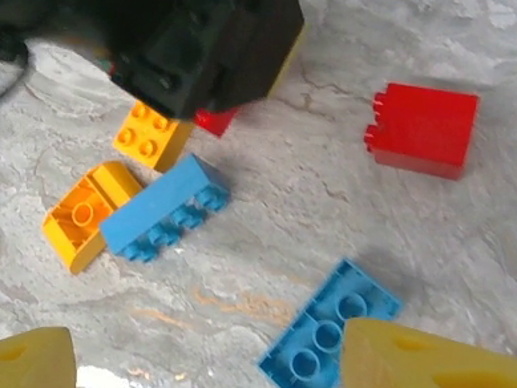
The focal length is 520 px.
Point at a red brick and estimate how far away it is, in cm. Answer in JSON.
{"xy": [424, 130], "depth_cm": 22.2}
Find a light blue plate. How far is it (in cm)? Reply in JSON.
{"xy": [331, 334], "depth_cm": 22.7}
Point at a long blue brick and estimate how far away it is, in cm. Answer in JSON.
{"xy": [162, 207], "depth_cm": 26.0}
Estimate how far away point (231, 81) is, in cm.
20.0
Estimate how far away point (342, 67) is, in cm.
27.7
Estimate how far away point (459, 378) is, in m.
0.070
